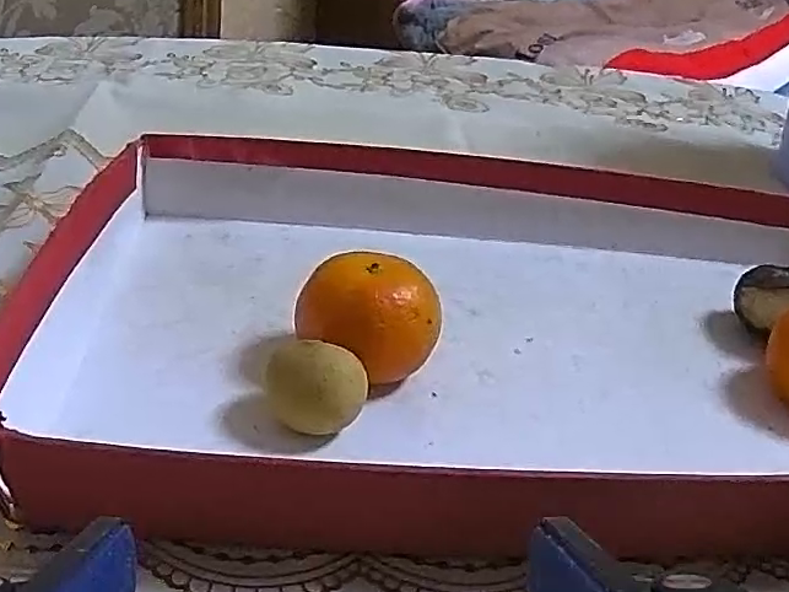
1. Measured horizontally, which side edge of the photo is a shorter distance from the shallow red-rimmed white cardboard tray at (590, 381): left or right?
right
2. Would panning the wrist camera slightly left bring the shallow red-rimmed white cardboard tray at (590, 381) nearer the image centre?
no
